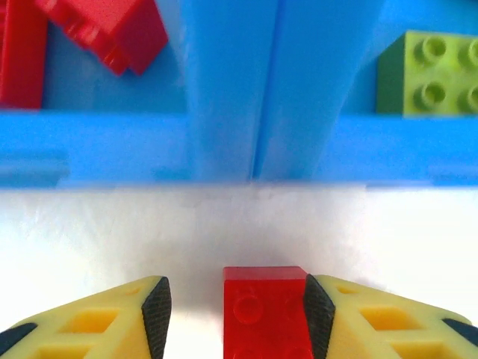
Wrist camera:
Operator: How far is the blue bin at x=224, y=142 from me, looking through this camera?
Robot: Estimated at 52 mm.
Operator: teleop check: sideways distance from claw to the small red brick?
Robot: Estimate: 9 mm right.
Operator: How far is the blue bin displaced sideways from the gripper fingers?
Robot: For the blue bin: 3 mm left.
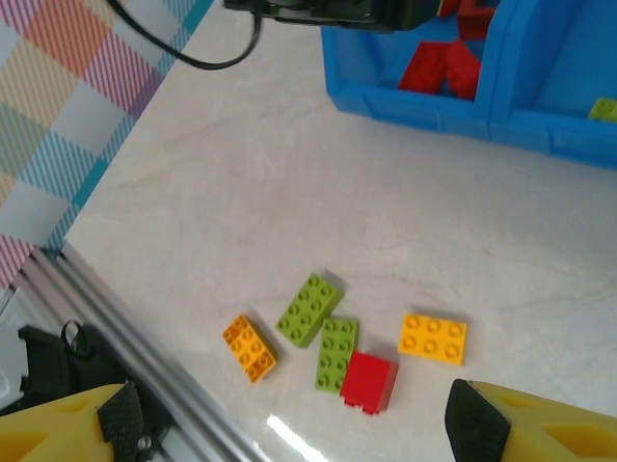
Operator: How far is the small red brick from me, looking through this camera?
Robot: Estimated at 316 mm.
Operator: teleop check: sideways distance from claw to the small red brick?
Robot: Estimate: 61 mm right.
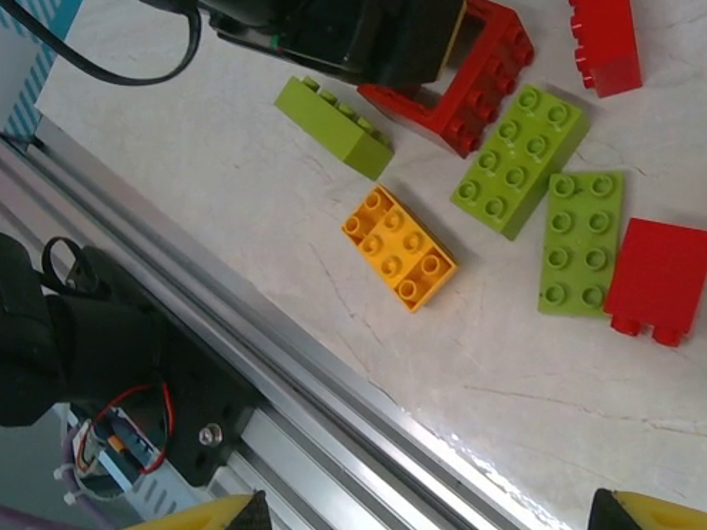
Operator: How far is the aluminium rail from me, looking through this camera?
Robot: Estimated at 295 mm.
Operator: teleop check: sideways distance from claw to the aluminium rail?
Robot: Estimate: 35 mm left.
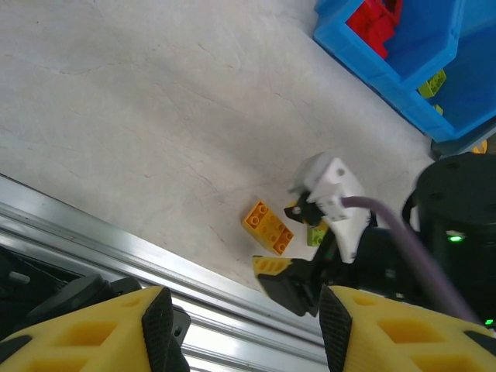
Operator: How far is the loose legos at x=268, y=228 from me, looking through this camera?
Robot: Estimated at 343 mm.
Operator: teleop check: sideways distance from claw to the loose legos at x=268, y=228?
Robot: Estimate: 28 mm right.
